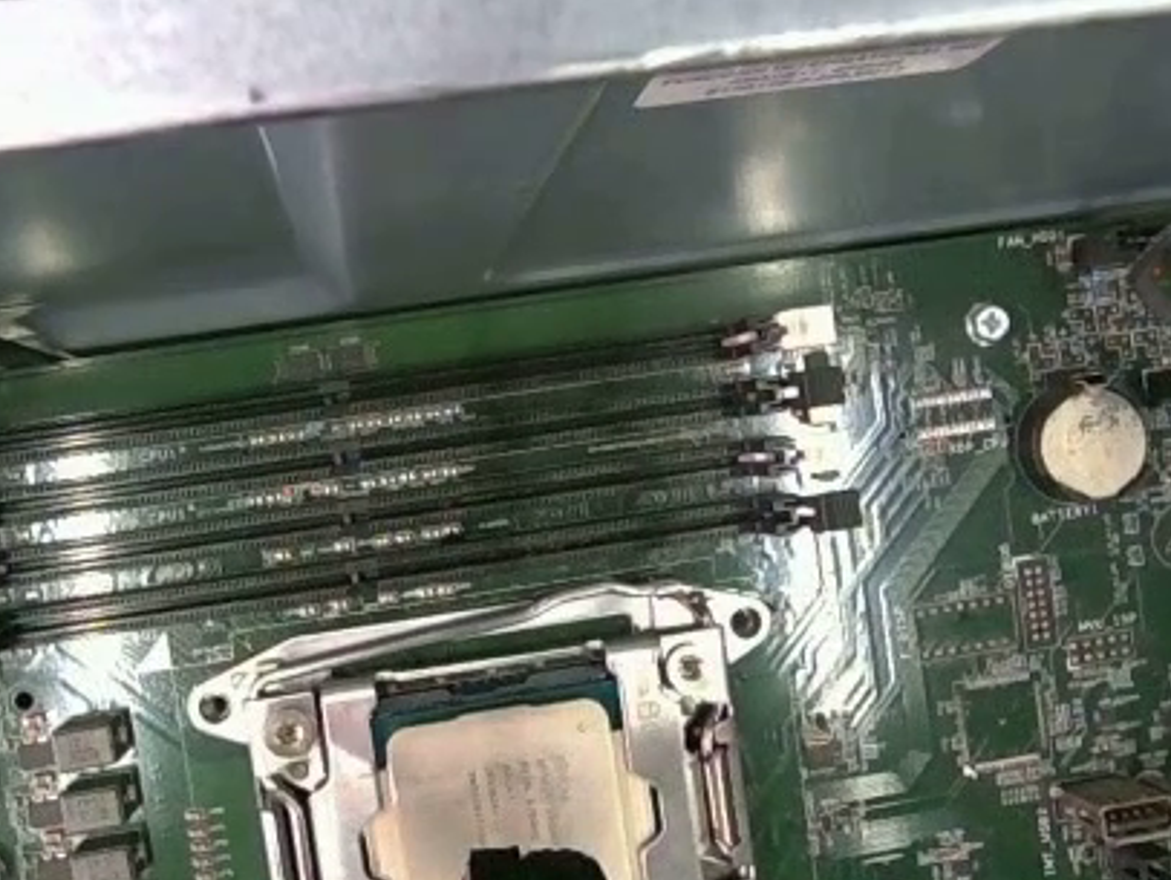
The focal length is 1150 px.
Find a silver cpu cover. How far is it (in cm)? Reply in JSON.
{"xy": [376, 823], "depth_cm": 19.4}
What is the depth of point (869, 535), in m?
0.205
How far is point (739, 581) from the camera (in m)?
0.204
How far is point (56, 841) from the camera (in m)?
0.195
